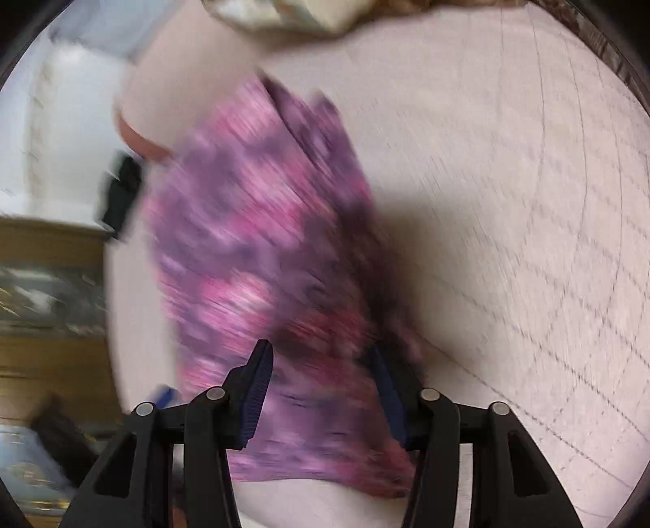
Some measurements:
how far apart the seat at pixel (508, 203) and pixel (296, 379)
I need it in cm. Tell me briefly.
Taking depth into account, the seat at pixel (508, 203) and pixel (296, 379) are 14.0cm apart.
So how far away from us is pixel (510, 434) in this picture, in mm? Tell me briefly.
The distance between the lens and pixel (510, 434) is 46mm.
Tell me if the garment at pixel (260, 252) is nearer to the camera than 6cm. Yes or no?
no
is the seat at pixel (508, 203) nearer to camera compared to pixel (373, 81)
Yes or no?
yes
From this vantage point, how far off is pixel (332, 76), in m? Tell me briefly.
Pixel (332, 76) has a depth from the camera of 0.177m.
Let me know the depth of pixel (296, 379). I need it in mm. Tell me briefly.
Along the camera's viewing axis, pixel (296, 379) is 115mm out.
